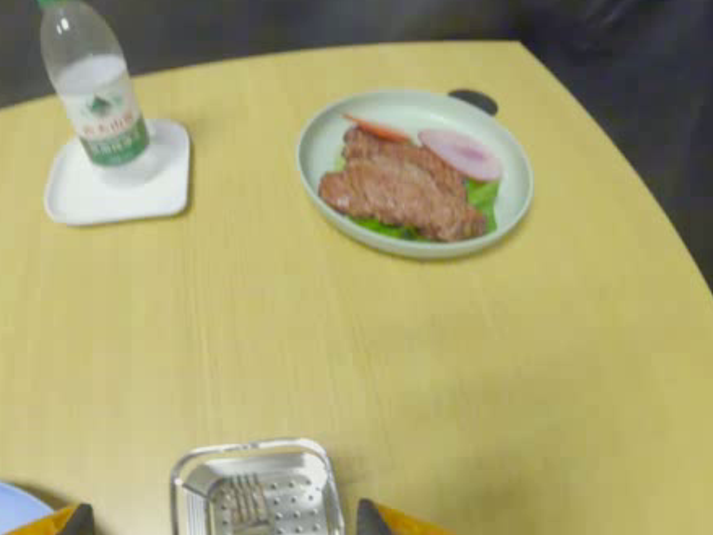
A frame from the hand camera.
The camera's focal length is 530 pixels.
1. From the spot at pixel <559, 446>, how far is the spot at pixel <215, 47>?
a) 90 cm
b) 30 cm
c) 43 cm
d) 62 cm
d
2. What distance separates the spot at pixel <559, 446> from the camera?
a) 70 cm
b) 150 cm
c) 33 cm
c
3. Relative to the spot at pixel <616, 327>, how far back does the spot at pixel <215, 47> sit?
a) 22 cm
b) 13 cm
a
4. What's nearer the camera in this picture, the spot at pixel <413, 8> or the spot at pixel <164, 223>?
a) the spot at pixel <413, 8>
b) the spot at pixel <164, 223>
b
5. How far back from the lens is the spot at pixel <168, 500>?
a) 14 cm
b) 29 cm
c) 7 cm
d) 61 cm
b
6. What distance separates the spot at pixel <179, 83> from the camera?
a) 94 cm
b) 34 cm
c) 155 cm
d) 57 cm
d
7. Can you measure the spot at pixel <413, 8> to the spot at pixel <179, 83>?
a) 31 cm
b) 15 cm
a
